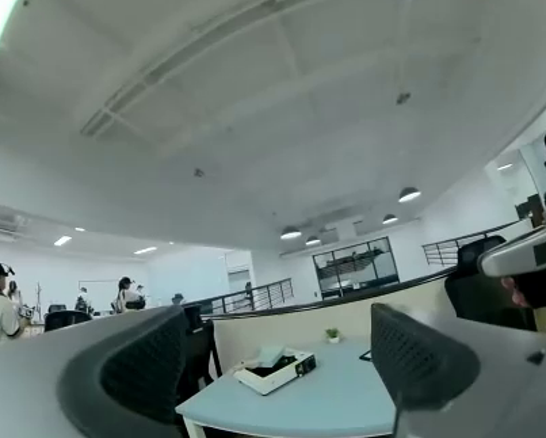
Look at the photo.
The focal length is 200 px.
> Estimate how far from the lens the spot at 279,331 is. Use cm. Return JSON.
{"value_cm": 138}
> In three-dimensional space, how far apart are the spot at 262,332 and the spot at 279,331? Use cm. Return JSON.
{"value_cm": 14}
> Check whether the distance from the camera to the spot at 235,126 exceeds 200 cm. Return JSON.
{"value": true}
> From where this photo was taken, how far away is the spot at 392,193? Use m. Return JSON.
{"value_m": 5.96}
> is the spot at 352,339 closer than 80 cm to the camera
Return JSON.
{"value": false}
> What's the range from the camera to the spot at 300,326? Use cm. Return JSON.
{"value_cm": 134}
